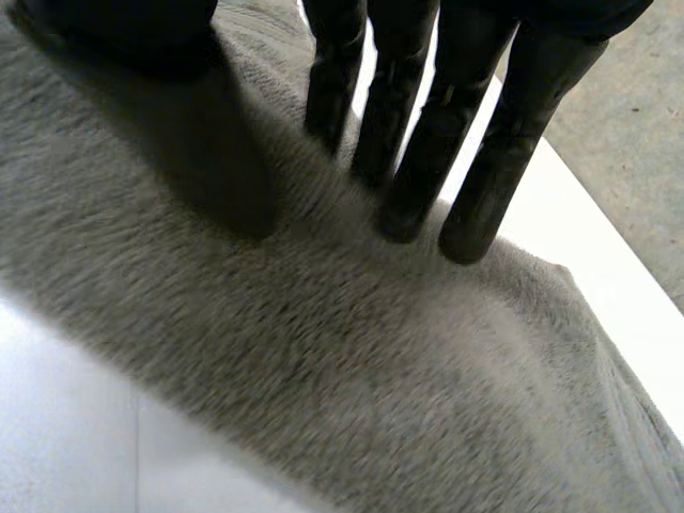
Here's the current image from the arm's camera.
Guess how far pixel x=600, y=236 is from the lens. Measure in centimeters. ~46.0 cm
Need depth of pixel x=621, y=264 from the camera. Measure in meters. ~0.442 m
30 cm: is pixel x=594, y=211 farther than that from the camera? yes
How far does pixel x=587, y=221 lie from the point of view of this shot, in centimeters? ~46.8 cm
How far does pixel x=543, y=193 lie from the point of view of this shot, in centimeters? ~43.4 cm
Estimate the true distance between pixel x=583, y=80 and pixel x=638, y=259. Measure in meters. ~0.260 m
